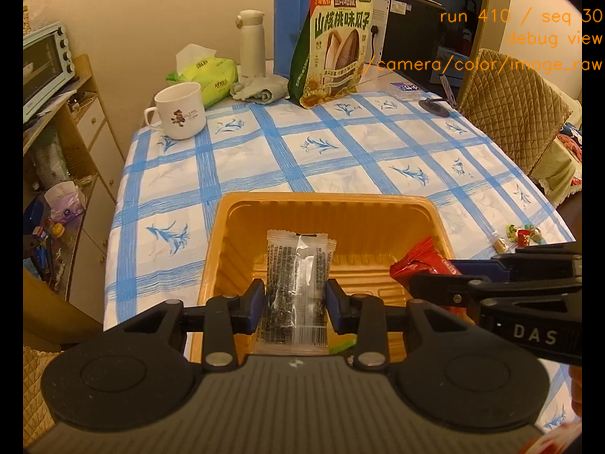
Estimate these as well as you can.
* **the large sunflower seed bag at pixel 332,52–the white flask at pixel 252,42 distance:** 24.3cm
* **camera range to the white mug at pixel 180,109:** 36.4cm
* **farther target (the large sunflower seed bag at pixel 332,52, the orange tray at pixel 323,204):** the large sunflower seed bag
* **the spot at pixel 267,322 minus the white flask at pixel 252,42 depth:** -39.5cm
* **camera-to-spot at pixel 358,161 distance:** 38.1cm
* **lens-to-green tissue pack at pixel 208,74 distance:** 45.4cm
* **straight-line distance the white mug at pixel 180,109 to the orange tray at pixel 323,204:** 29.7cm
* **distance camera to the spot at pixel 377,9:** 73.2cm
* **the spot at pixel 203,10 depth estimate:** 75.5cm
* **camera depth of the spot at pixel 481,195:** 35.0cm
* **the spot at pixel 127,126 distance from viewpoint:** 102.4cm
